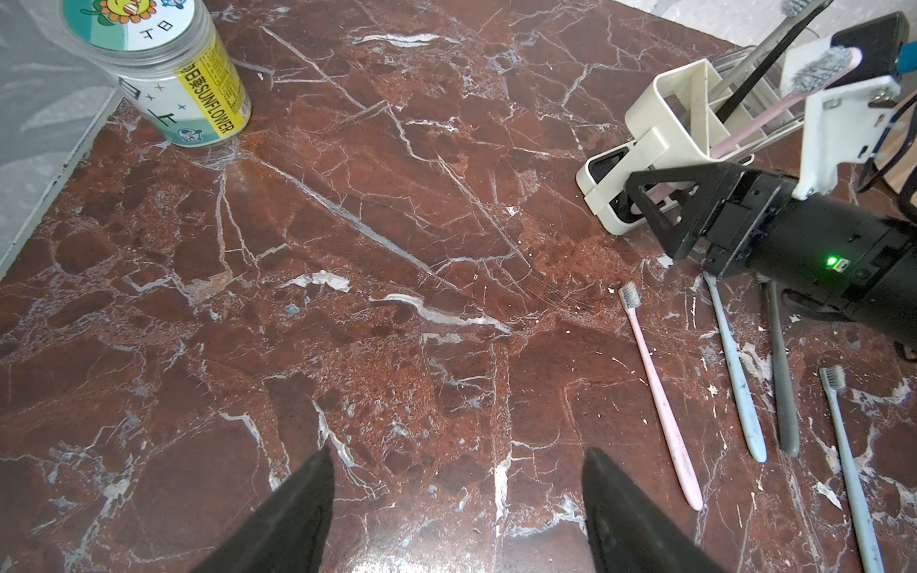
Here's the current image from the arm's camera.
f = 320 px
**what move, relative to the hand itself, reaches the pink plastic toothbrush located at (x=758, y=121)
Use inches. Roughly is fine.**
9in right, then 3in up, then 8in forward

